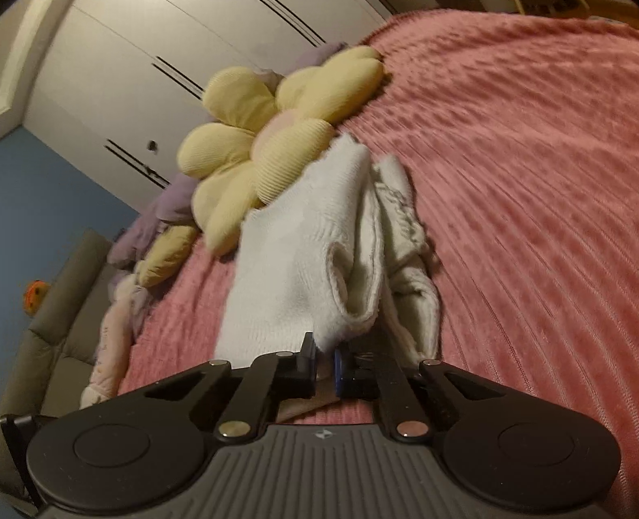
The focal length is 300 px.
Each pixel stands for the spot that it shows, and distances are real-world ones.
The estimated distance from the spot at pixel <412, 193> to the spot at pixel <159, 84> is 89.6 inches.
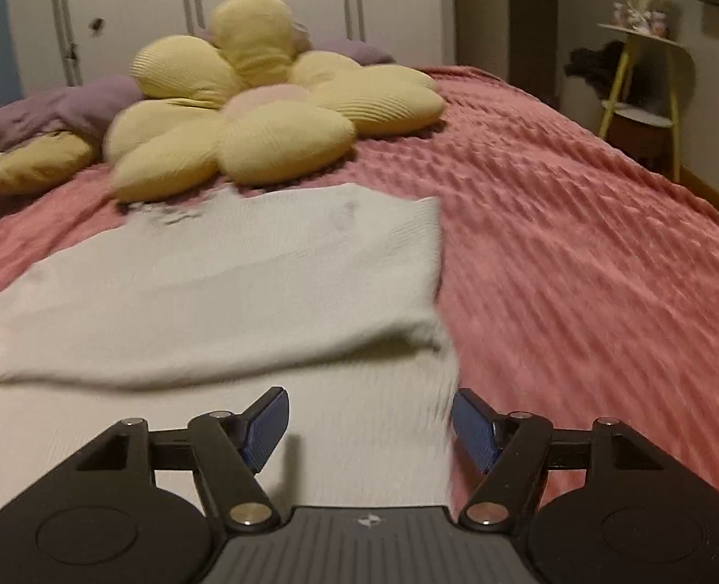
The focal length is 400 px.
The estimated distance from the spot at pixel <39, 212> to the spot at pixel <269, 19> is 20.7 inches.
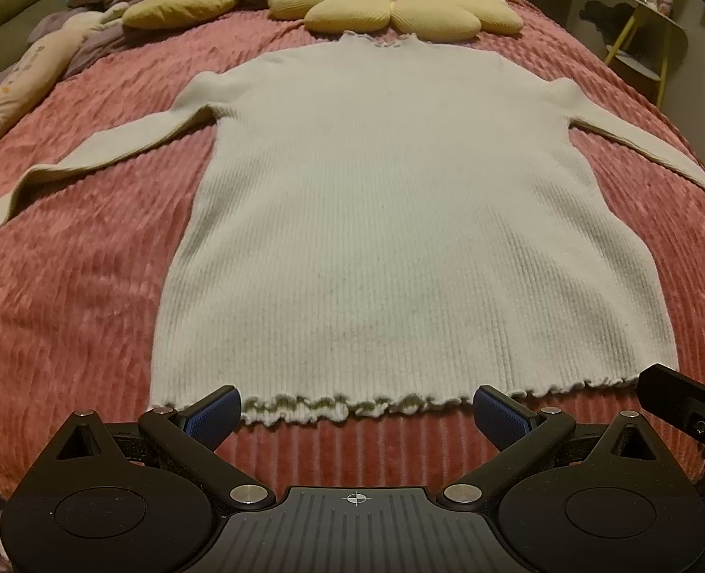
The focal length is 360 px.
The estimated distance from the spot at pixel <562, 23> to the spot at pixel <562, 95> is 130.7 inches.
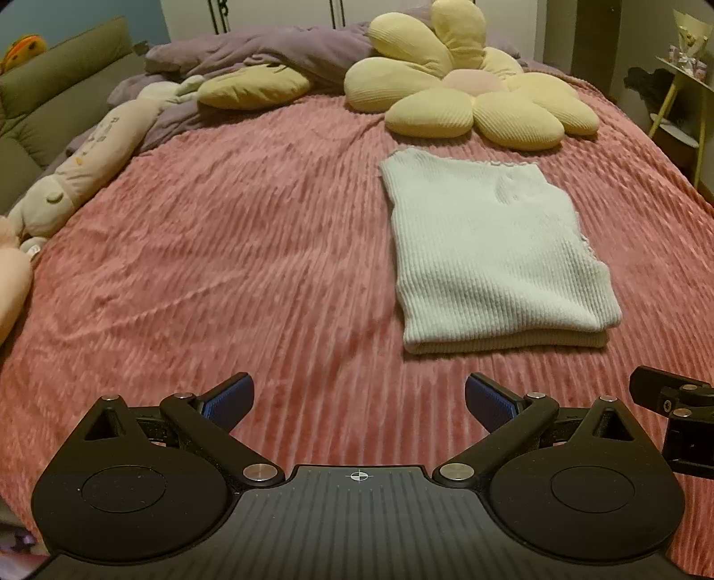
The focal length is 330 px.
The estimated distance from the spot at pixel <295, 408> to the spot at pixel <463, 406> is 5.2 inches.
